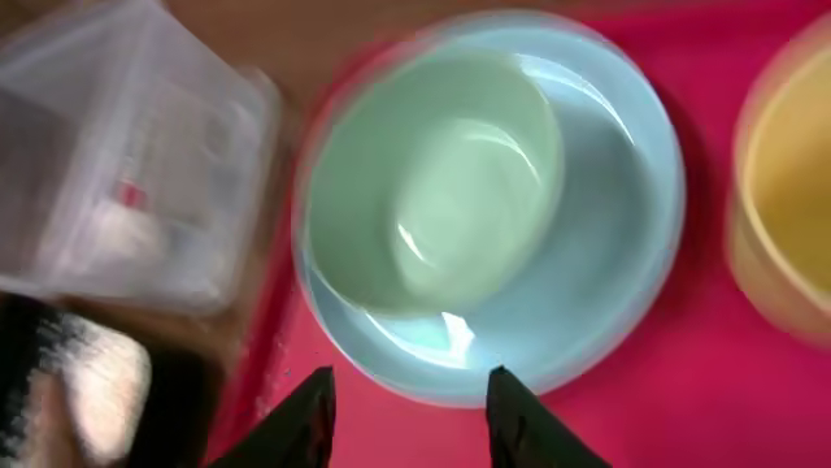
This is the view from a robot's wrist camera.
**Question:** Does the end effector need a leftward or rightward shift to align with the pale blue plate at (x=623, y=260)?
1) left 2) right
**Answer:** 2

**Question:** Ignoring left-right and up-down, how far ahead of the fingers along the gripper's axis is the pale blue plate at (x=623, y=260)?
1) 56 centimetres 2) 14 centimetres 3) 28 centimetres 4) 7 centimetres
**Answer:** 4

**Question:** Along the gripper's forward direction, how far do the fingertips have left to the mint-green bowl at (x=429, y=182)?
1) 7 centimetres 2) 14 centimetres 3) 10 centimetres
**Answer:** 2

